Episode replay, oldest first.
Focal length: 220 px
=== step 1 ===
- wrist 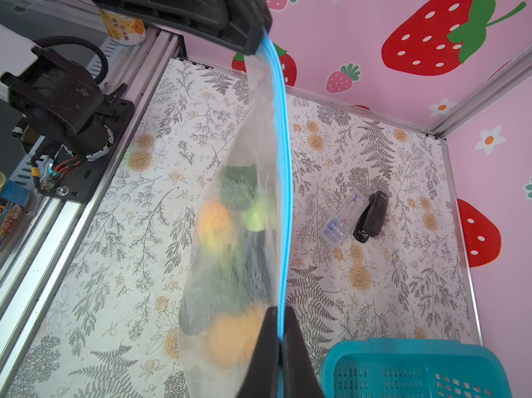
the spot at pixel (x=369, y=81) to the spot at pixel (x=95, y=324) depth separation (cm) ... 20.7
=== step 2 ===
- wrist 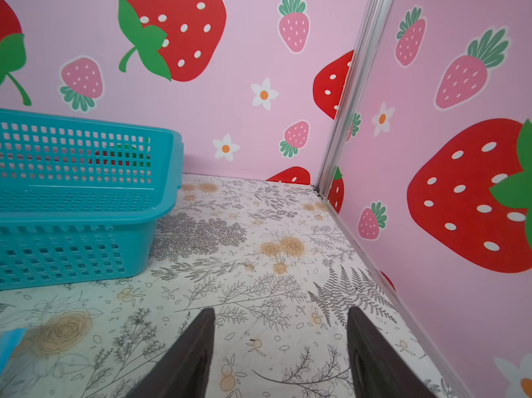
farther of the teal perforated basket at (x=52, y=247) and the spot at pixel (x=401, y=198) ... spot at pixel (x=401, y=198)
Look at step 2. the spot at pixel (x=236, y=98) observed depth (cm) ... 50.3
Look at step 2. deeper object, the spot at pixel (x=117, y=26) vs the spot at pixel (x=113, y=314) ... spot at pixel (x=117, y=26)
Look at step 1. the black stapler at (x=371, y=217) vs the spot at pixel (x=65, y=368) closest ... spot at pixel (x=65, y=368)
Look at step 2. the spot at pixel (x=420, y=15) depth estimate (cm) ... 35.6
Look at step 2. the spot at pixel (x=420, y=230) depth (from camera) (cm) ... 33.7
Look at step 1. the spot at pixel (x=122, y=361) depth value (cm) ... 32.4
